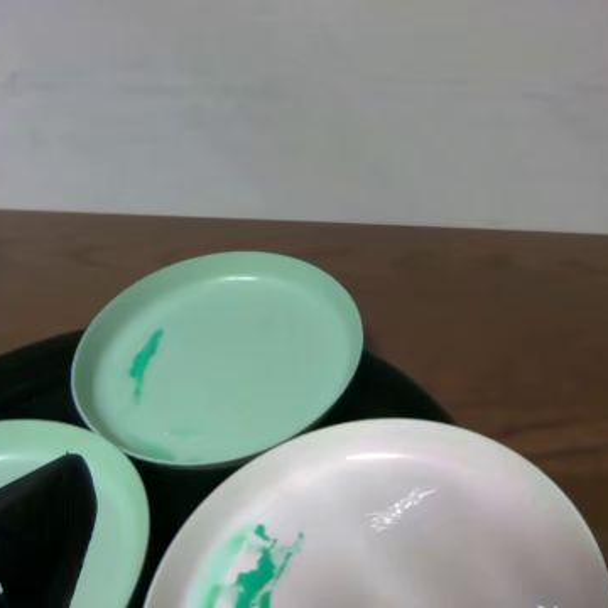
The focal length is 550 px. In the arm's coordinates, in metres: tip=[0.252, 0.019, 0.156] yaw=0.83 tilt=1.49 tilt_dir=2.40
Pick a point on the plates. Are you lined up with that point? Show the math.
Plates: pixel (220, 353)
Spot straight below the gripper: below the image
Offset right in the image ≈ -0.096 m
Offset up in the image ≈ 0.243 m
Image right, in the arm's axes = (cos(yaw), sin(yaw)) = (cos(0.83), sin(0.83)) = (0.675, 0.738)
Image up, in the arm's axes = (-sin(yaw), cos(yaw)) = (-0.738, 0.675)
Move = offset right × image right + offset up × image up = -0.096 × (0.675, 0.738) + 0.243 × (-0.738, 0.675) = (-0.244, 0.093) m
Target = tip + move = (0.252, 0.019) + (-0.244, 0.093) = (0.008, 0.112) m
Distance to move = √((-0.244)² + 0.093²) = 0.261 m
Lined up (within 0.02 m)? 0.261 ≥ 0.02, so no
